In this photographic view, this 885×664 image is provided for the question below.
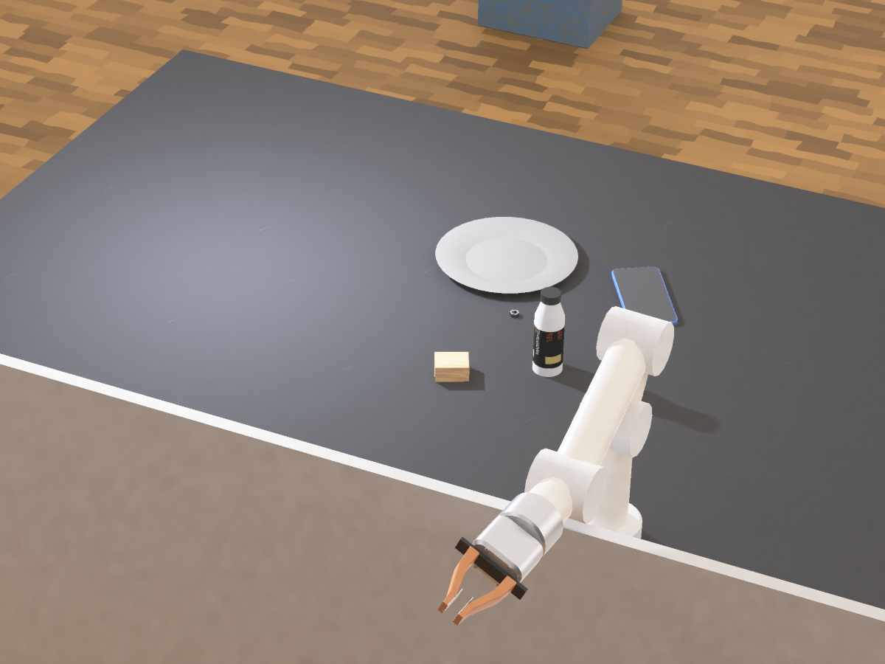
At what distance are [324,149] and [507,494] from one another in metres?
0.998

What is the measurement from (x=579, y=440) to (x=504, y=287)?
0.769 metres

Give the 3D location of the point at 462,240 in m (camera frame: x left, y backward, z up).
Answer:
(-0.032, -3.504, 0.149)

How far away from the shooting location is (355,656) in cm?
292.7

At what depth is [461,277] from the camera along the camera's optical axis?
11.186 feet

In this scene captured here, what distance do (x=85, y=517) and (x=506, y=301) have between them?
76.3 cm

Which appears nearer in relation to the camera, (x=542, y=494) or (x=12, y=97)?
(x=542, y=494)

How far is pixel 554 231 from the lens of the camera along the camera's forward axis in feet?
11.558

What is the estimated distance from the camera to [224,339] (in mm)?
3282

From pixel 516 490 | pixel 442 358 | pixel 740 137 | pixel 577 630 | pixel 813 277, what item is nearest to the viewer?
pixel 577 630

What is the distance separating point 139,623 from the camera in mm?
3082

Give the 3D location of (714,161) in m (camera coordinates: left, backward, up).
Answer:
(-0.696, -5.544, 0.437)

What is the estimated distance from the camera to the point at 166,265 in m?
3.452

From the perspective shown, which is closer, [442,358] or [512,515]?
[512,515]

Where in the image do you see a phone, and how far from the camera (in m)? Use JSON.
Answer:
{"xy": [644, 292], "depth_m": 3.386}

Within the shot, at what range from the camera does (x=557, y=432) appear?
10.161 feet

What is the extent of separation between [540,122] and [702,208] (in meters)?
2.125

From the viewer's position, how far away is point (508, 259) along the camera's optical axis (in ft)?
11.382

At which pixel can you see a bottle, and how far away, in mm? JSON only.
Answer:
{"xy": [549, 334], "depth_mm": 3167}
